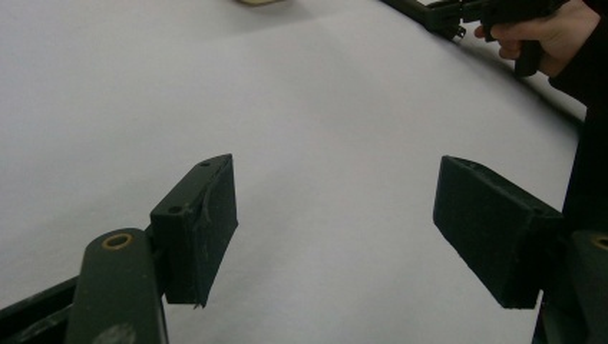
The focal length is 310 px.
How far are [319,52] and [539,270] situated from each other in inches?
9.50

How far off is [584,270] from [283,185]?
139 millimetres

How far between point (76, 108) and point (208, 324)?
0.431 feet

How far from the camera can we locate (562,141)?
338 mm

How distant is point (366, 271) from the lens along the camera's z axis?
16.8 centimetres

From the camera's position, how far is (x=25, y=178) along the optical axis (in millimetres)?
136

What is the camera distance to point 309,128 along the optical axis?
0.705ft

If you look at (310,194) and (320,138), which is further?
(320,138)

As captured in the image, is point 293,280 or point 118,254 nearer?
point 118,254

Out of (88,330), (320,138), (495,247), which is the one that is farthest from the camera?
(320,138)

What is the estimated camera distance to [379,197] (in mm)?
202

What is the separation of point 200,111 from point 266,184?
2.47 inches

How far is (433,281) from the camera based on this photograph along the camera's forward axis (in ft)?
0.590

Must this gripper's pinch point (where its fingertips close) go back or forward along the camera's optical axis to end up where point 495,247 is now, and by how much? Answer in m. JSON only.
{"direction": "back", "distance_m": 0.034}

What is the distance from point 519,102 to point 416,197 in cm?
24.4

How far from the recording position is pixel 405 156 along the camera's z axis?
234 millimetres

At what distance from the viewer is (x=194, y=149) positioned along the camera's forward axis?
0.174 metres

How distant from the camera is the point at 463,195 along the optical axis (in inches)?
3.59

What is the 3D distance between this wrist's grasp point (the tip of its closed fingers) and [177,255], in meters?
0.059

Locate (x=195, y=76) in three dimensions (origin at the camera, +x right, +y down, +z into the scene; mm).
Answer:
(-71, -63, 205)

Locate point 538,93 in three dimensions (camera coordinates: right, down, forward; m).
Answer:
(0.296, -0.098, 0.387)

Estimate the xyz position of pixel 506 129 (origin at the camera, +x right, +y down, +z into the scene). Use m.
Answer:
(0.207, -0.042, 0.312)

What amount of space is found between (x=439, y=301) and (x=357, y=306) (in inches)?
2.09

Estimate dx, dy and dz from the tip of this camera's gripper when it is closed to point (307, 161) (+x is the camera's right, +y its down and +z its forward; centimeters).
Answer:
(-0.7, -1.3, 8.5)

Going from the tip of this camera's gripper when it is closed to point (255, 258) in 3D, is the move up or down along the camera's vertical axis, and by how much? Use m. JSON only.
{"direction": "down", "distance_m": 0.036}

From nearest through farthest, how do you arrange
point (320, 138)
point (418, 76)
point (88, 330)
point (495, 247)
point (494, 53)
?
point (88, 330) → point (495, 247) → point (320, 138) → point (418, 76) → point (494, 53)

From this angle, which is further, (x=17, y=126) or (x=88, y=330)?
(x=17, y=126)
